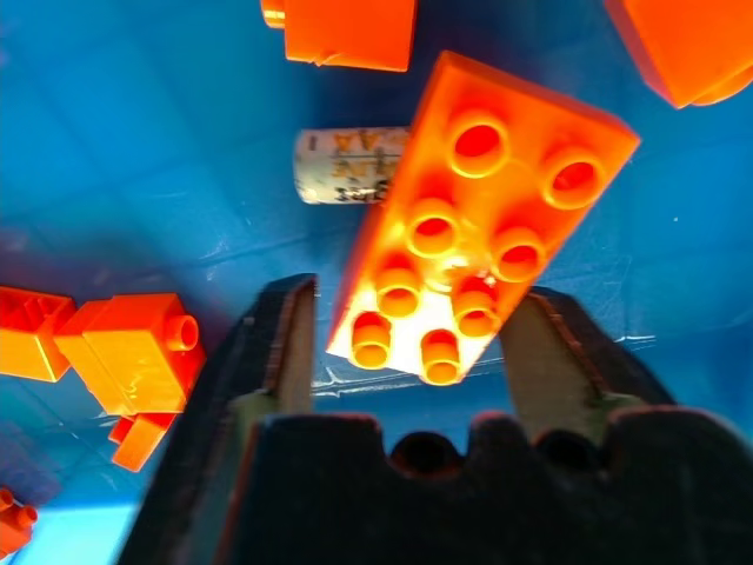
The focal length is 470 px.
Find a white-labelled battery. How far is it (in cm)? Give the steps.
Position in the image: (341, 165)
Edges: (351, 128), (351, 203)
Size in pixels = 203 - 128 = 75 px
Real size ≈ 1.5 cm
Depth = focal length * real size / size in pixels = 470 * 1.5 / 75 = 9.4 cm
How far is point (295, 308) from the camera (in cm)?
9.8
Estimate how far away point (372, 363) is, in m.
0.096
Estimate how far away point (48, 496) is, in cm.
20.4
